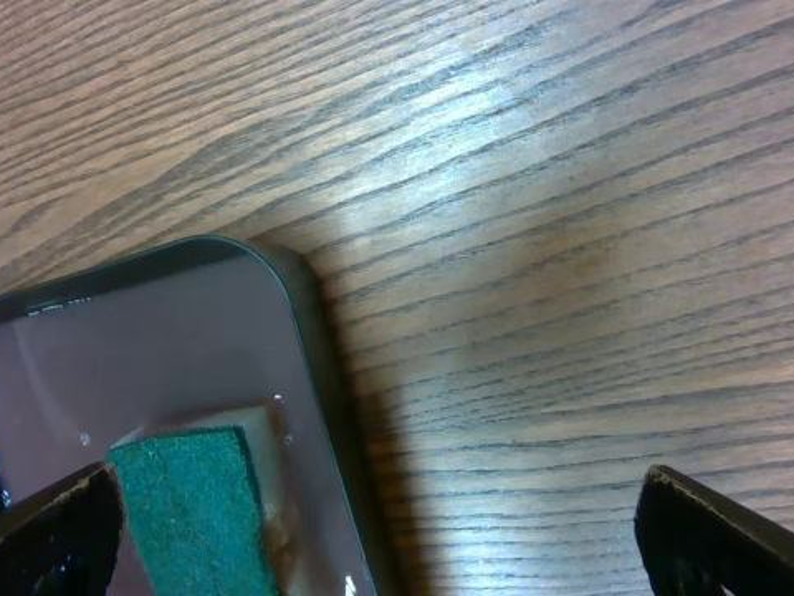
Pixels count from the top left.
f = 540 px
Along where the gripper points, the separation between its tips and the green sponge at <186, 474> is 2.3 inches.
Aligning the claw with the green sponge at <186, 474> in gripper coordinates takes 2.4 inches to the left and 2.0 inches down.
